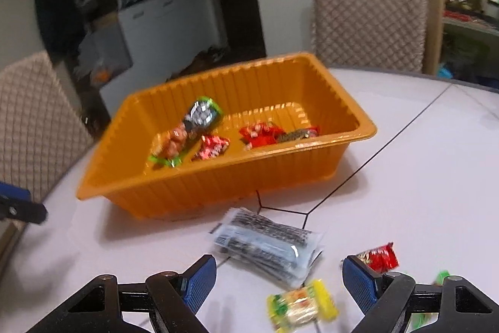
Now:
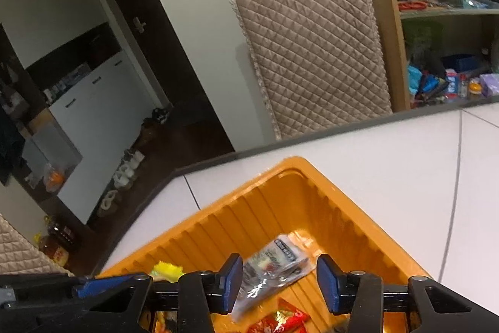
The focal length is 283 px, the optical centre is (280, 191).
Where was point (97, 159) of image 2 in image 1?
[146, 72]
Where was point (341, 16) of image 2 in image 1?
[397, 7]
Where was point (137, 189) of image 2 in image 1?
hidden
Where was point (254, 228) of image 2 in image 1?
[266, 89]
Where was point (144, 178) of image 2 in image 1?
hidden
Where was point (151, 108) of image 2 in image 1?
[209, 43]
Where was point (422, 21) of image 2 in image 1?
[472, 39]
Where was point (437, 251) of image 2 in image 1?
[386, 137]
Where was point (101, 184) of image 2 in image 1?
hidden
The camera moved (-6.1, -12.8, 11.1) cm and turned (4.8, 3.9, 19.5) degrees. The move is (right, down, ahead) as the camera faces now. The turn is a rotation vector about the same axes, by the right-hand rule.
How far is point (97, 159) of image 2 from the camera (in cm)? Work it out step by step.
Same point in image 1: (146, 72)
Lens distortion: too large to triangulate
Depth by eye ≈ 190.6 cm
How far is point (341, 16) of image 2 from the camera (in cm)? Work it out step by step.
Same point in image 1: (397, 7)
Lens distortion: too large to triangulate
Depth by eye ≈ 74.5 cm
